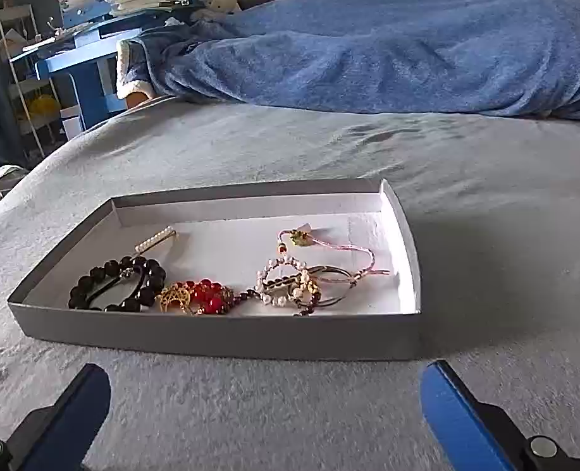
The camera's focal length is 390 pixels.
The point at (248,349) has a depth from the camera of 9 inches.
The direct distance between the point at (98,47) and the point at (154,282) works out to 58 inches.
Along the camera's viewing axis, the point at (280,28) is 43 inches out.
Between the point at (441,356) and the point at (154,282), the one more in the foreground is the point at (441,356).
